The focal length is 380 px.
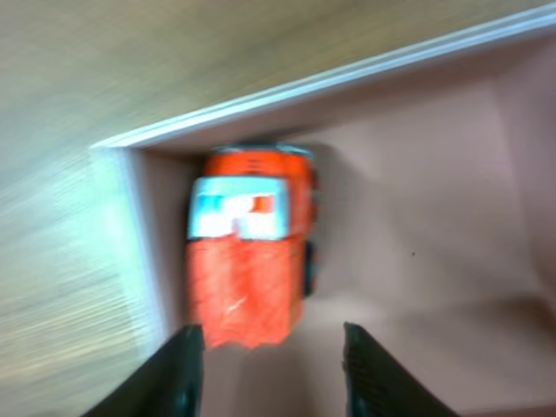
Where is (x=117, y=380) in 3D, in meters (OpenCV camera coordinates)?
(-0.117, 0.126, 0.272)

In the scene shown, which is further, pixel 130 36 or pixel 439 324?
pixel 130 36

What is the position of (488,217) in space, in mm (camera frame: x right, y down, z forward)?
(126, 5, 225)

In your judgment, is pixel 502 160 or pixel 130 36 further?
pixel 130 36

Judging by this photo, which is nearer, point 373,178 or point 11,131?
point 373,178

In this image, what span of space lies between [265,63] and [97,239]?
17.3cm

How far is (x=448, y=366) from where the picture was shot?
0.23 meters

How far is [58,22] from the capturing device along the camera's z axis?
27.8 centimetres

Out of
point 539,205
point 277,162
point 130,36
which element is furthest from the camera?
point 130,36

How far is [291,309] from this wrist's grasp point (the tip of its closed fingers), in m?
0.09

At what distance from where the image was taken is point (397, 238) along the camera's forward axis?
234mm

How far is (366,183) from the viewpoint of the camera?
0.775 feet

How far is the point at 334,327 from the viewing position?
242mm

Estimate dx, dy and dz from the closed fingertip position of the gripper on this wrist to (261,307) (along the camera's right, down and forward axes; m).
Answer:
(-0.007, 0.012, 0.079)

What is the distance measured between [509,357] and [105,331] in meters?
0.27

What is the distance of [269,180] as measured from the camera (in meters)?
0.18

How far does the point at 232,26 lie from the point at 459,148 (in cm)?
16.7

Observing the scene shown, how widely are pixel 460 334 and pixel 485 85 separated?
15.1cm

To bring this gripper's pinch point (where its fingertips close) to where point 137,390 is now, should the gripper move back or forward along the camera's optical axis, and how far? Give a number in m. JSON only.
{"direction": "back", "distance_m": 0.034}

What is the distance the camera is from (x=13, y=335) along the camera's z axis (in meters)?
0.29

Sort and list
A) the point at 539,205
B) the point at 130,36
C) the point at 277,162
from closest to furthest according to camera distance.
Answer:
1. the point at 277,162
2. the point at 539,205
3. the point at 130,36

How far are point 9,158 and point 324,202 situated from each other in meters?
0.24

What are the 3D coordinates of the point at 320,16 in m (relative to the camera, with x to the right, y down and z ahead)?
(0.027, -0.124, 0.243)

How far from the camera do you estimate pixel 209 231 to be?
0.17 metres

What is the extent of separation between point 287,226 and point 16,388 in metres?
0.27

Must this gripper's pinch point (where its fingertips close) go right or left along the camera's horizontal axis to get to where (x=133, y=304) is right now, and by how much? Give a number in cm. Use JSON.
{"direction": "left", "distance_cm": 10.2}

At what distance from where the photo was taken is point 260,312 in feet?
0.57
